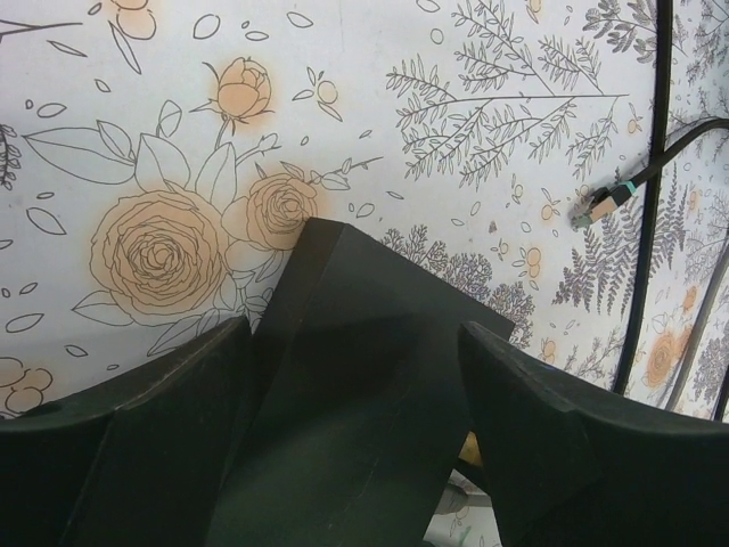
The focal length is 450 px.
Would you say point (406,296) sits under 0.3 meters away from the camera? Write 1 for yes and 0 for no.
1
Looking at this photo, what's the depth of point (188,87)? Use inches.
5.1 inches
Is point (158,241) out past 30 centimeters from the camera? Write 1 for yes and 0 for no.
0
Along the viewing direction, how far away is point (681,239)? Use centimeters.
32.2 centimeters
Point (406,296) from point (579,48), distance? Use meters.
0.166 meters
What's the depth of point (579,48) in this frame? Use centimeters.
22.1 centimeters
